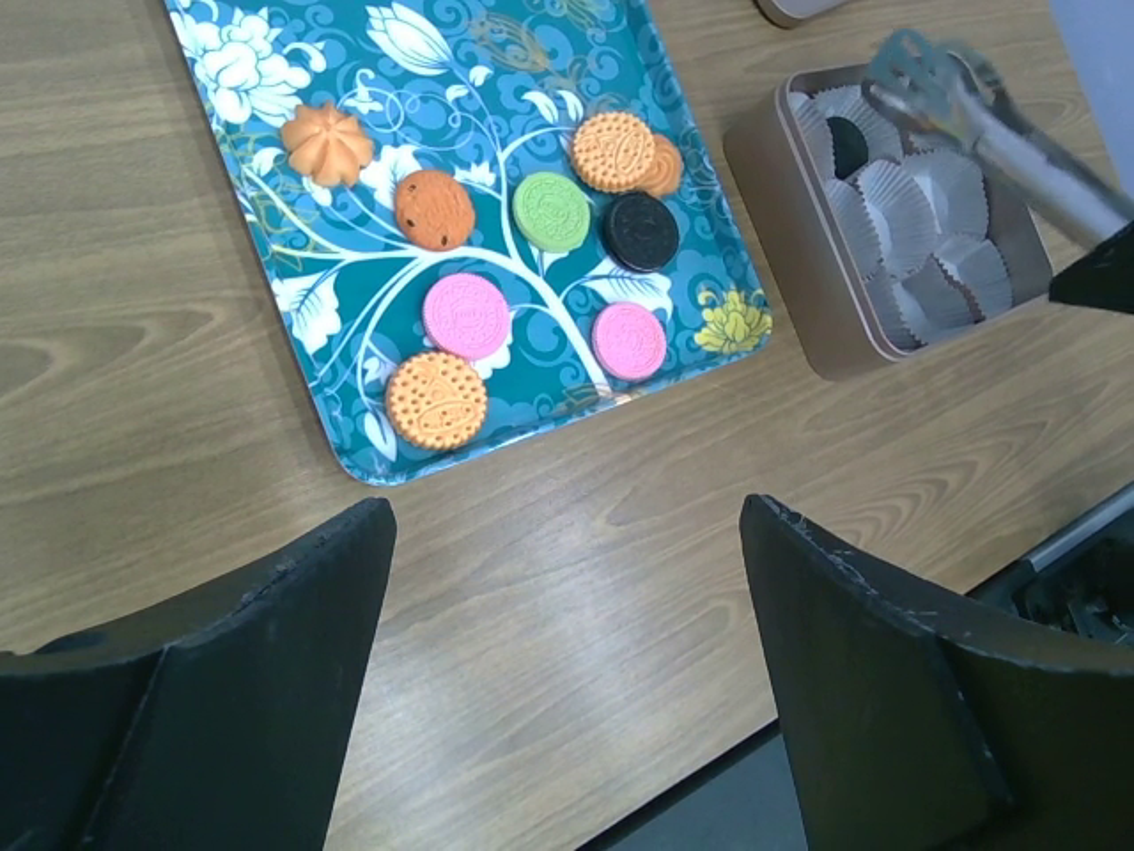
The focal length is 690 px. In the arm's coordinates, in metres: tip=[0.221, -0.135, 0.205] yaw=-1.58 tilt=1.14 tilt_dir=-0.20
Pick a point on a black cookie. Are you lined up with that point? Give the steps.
Black cookie: pixel (640, 226)
Going straight down, the gripper lands at: (413, 554)
Gap right in the image ≈ 0.117 m
Gap up in the image ≈ 0.185 m
Image right, in the arm's axes = (cos(yaw), sin(yaw)) = (cos(-1.58), sin(-1.58)) = (-0.009, -1.000)
Image up, in the arm's axes = (-sin(yaw), cos(yaw)) = (1.000, -0.009)
Move = gap right × image right + gap up × image up = 0.117 × (-0.009, -1.000) + 0.185 × (1.000, -0.009) = (0.184, -0.119) m
New position = tip + move = (0.221, -0.135) + (0.184, -0.119) = (0.405, -0.254) m
Distance to move = √(0.184² + (-0.119)²) = 0.219 m
Lined up (within 0.02 m)? 0.219 ≥ 0.02, so no
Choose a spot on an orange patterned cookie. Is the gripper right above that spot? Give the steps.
Orange patterned cookie: pixel (434, 394)
Going straight down, the gripper lands at: (413, 554)
Gap right in the image ≈ 0.004 m
Gap up in the image ≈ 0.075 m
Image right, in the arm's axes = (cos(yaw), sin(yaw)) = (cos(-1.58), sin(-1.58)) = (-0.009, -1.000)
Image up, in the arm's axes = (-sin(yaw), cos(yaw)) = (1.000, -0.009)
Move = gap right × image right + gap up × image up = 0.004 × (-0.009, -1.000) + 0.075 × (1.000, -0.009) = (0.075, -0.005) m
New position = tip + move = (0.221, -0.135) + (0.075, -0.005) = (0.296, -0.140) m
Distance to move = √(0.075² + (-0.005)²) = 0.075 m
Lined up (within 0.02 m)? 0.075 ≥ 0.02, so no
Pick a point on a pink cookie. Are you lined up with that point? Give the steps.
Pink cookie: pixel (466, 318)
Going straight down, the gripper lands at: (413, 554)
Gap right in the image ≈ 0.019 m
Gap up in the image ≈ 0.117 m
Image right, in the arm's axes = (cos(yaw), sin(yaw)) = (cos(-1.58), sin(-1.58)) = (-0.009, -1.000)
Image up, in the arm's axes = (-sin(yaw), cos(yaw)) = (1.000, -0.009)
Move = gap right × image right + gap up × image up = 0.019 × (-0.009, -1.000) + 0.117 × (1.000, -0.009) = (0.117, -0.020) m
New position = tip + move = (0.221, -0.135) + (0.117, -0.020) = (0.338, -0.155) m
Distance to move = √(0.117² + (-0.020)²) = 0.119 m
Lined up (within 0.02 m)? 0.119 ≥ 0.02, so no
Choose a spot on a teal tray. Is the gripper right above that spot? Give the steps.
Teal tray: pixel (473, 89)
Going straight down, the gripper lands at: (413, 554)
Gap right in the image ≈ 0.021 m
Gap up in the image ≈ 0.253 m
Image right, in the arm's axes = (cos(yaw), sin(yaw)) = (cos(-1.58), sin(-1.58)) = (-0.009, -1.000)
Image up, in the arm's axes = (-sin(yaw), cos(yaw)) = (1.000, -0.009)
Move = gap right × image right + gap up × image up = 0.021 × (-0.009, -1.000) + 0.253 × (1.000, -0.009) = (0.253, -0.023) m
New position = tip + move = (0.221, -0.135) + (0.253, -0.023) = (0.474, -0.158) m
Distance to move = √(0.253² + (-0.023)²) = 0.254 m
Lined up (within 0.02 m)? 0.254 ≥ 0.02, so no
